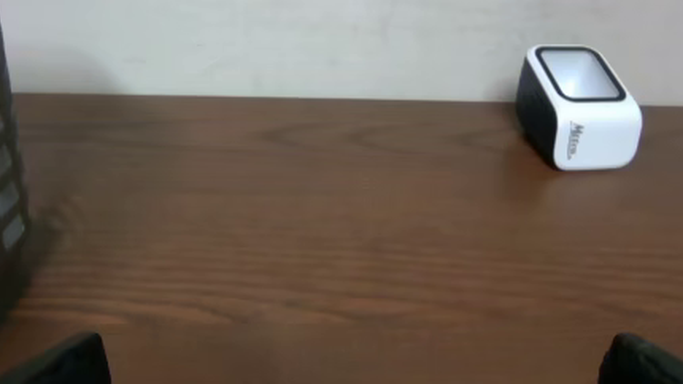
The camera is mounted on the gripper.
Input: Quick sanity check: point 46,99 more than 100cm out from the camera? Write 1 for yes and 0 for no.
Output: 0
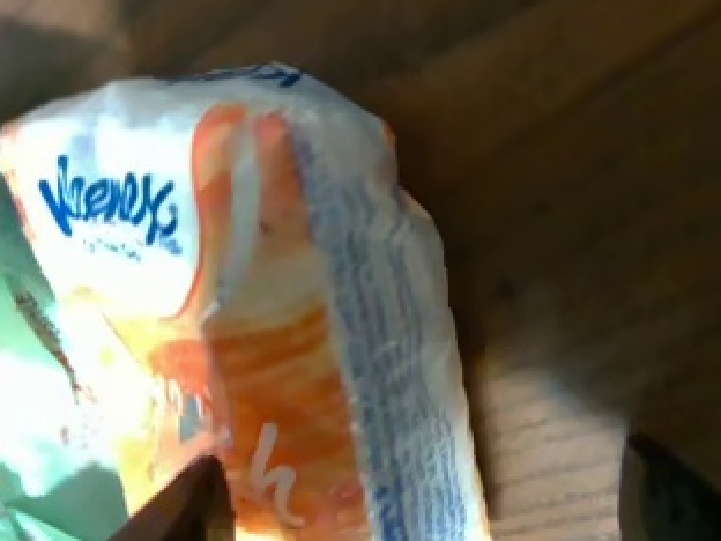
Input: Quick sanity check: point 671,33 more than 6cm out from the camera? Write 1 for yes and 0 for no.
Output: 1
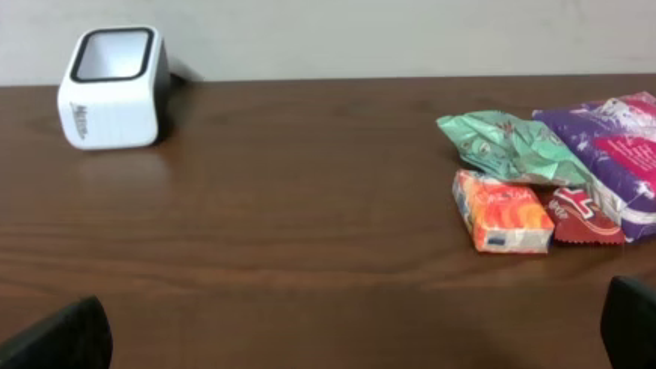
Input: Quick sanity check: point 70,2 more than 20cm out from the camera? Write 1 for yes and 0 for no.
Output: 1
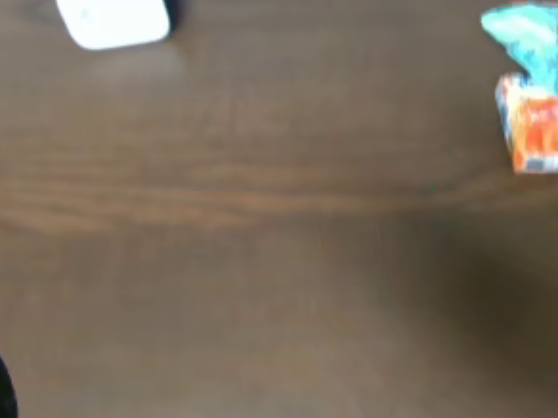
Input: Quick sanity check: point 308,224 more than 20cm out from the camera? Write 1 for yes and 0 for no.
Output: 1
